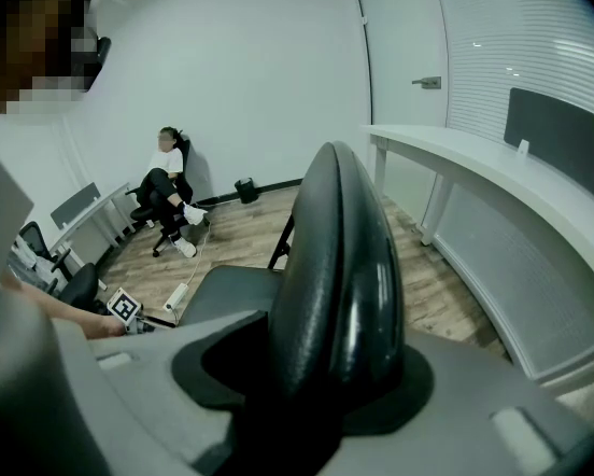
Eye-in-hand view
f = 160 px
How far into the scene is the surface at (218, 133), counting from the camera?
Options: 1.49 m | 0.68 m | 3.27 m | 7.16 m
1.49 m
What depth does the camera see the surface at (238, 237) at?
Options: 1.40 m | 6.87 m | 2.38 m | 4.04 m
1.40 m
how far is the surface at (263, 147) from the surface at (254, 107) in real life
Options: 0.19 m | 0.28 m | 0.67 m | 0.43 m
0.43 m
